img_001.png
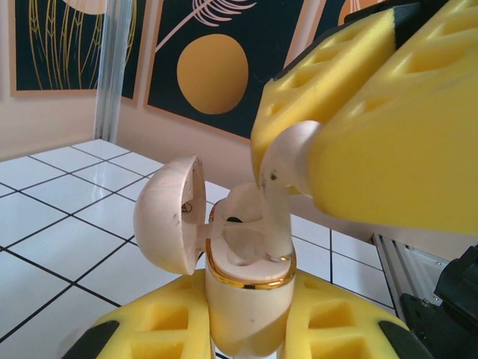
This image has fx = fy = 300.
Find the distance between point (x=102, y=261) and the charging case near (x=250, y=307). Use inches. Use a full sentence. The real-world distance between point (x=102, y=261) and the charging case near (x=250, y=307) is approximately 14.1 inches.
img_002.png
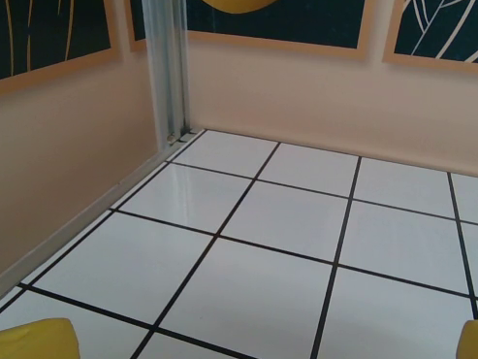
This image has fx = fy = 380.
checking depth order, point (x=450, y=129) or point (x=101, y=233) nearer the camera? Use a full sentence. Between point (x=450, y=129) and point (x=101, y=233), the one closer to the camera is point (x=101, y=233).
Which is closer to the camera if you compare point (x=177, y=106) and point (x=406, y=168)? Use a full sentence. The nearer to the camera, of point (x=177, y=106) and point (x=406, y=168), is point (x=406, y=168).
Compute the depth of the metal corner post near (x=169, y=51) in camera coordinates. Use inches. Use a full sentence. The distance from the camera to the metal corner post near (x=169, y=51) is 19.9 inches.
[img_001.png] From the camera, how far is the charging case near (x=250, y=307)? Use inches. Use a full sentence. The distance between the lens and the charging case near (x=250, y=307) is 2.7 inches.
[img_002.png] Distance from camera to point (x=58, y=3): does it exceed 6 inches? yep
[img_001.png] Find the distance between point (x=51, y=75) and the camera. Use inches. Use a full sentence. Point (x=51, y=75) appears at a camera distance of 23.7 inches.
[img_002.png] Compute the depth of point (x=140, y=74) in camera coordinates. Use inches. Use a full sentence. The depth of point (x=140, y=74) is 19.2 inches.
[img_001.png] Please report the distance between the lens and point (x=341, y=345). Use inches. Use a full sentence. Point (x=341, y=345) is at a depth of 2.4 inches.
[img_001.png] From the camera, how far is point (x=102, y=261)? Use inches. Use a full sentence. The image puts point (x=102, y=261) at a depth of 14.6 inches.
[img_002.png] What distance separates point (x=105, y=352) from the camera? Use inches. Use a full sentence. Point (x=105, y=352) appears at a camera distance of 8.8 inches.
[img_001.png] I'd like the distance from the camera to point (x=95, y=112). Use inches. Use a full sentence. Along the camera's viewing axis, point (x=95, y=112) is 29.9 inches out.
